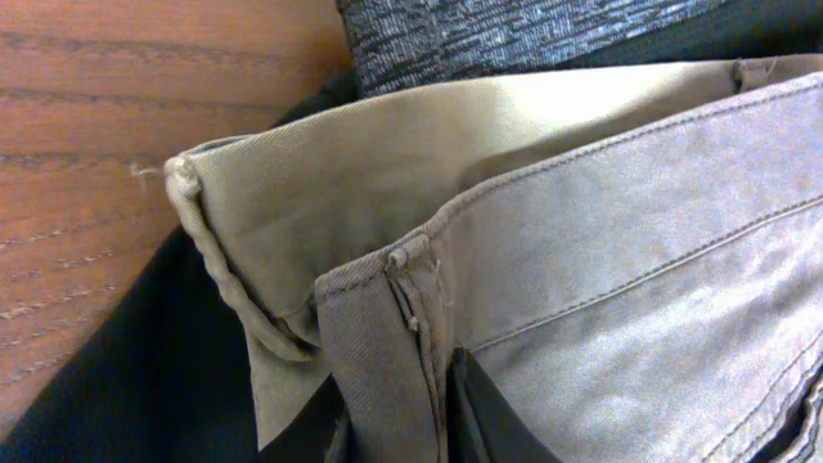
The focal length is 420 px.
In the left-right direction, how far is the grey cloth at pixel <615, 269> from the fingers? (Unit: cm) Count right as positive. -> 6.1
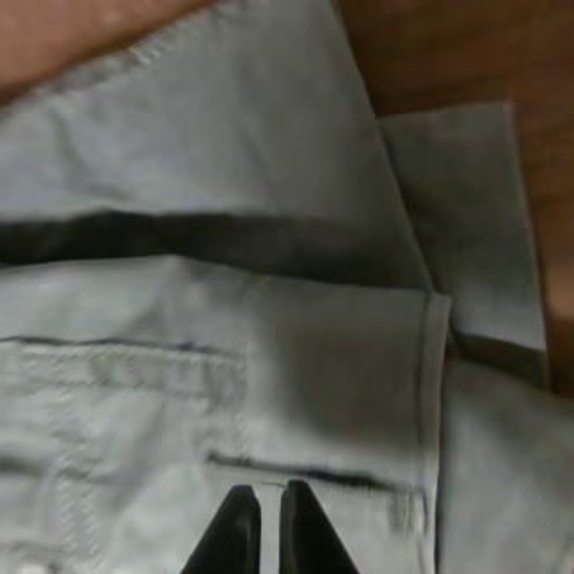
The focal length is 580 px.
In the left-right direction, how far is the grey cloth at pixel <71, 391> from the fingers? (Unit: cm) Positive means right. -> -5.6
